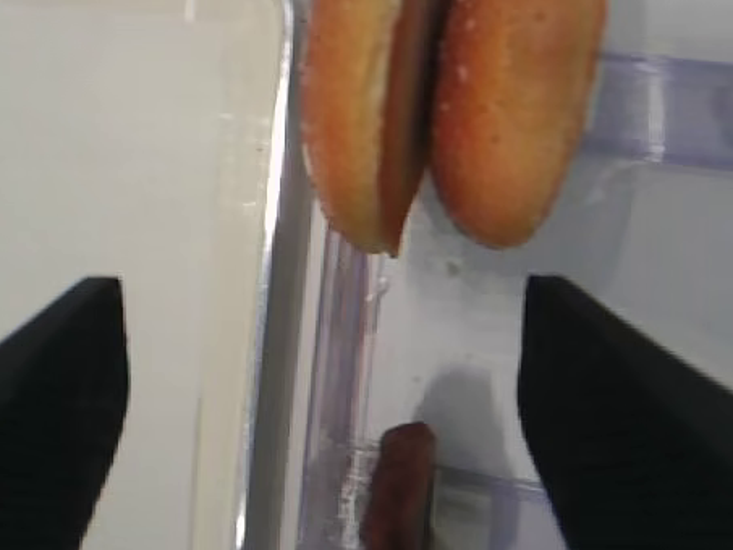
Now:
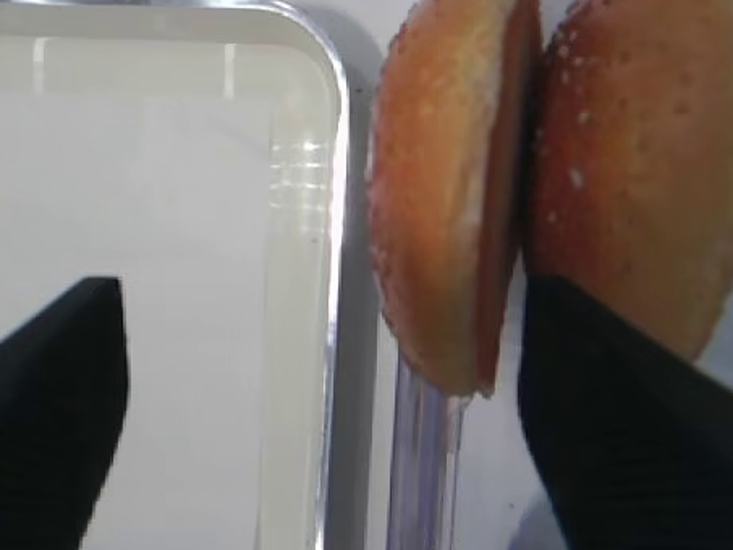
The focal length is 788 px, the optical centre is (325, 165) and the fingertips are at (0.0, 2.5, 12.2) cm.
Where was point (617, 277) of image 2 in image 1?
[489, 148]
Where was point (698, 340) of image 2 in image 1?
[548, 198]
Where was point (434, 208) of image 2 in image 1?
[348, 82]
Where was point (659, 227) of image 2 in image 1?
[519, 107]
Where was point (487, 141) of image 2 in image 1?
[392, 32]
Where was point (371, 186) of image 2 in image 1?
[302, 73]
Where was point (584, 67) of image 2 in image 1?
out of view
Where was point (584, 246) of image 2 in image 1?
[466, 126]
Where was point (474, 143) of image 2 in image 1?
[381, 31]
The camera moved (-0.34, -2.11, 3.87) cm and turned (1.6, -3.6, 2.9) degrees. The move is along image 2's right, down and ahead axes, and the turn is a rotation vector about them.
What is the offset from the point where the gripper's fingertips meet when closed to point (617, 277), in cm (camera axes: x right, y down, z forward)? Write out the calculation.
Same point in image 1: (489, 148)
Lens distortion: small
Corrected for the turn = (489, 148) rotated by (-1.6, 3.6, -2.9) degrees = (541, 160)
Disparity in y = 160 - 277 = -117 px
Pixels from centre = 160 - 165 = -5 px
Depth = (focal length * move down - pixels from centre * move ahead) / disparity = (788 * (-2.11) - (-5) * 3.87) / (-117) = (-1662.68 - (-19.35)) / (-117) = -1643.33 / (-117) = 14.0 cm
Right of the camera = (x - centre x) * depth / focal length = (617 - 325) * 14.0 / 788 = 5.2 cm
Down from the camera = (y - centre y) * depth / focal length = (277 - 165) * 14.0 / 788 = 2.0 cm
Offset = (right, down, depth) - fingertips = (5.2, 2.0, 14.0) - (0.0, 2.5, 12.2) = (5.2, -0.5, 1.8) cm
Between the fingers? no
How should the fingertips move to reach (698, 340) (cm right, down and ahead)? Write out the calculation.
Same point in image 1: (548, 198)
Lens distortion: small
Corrected for the turn = (548, 198) rotated by (-1.6, 3.6, -2.9) degrees = (605, 208)
Disparity in y = 208 - 340 = -132 px
Pixels from centre = 208 - 165 = 43 px
Depth = (focal length * move down - pixels from centre * move ahead) / disparity = (788 * (-2.11) - 43 * 3.87) / (-132) = (-1662.68 - 166.41) / (-132) = -1829.09 / (-132) = 13.9 cm
Right of the camera = (x - centre x) * depth / focal length = (698 - 325) * 13.9 / 788 = 6.6 cm
Down from the camera = (y - centre y) * depth / focal length = (340 - 165) * 13.9 / 788 = 3.1 cm
Offset = (right, down, depth) - fingertips = (6.6, 3.1, 13.9) - (0.0, 2.5, 12.2) = (6.6, 0.6, 1.7) cm
Between the fingers? no
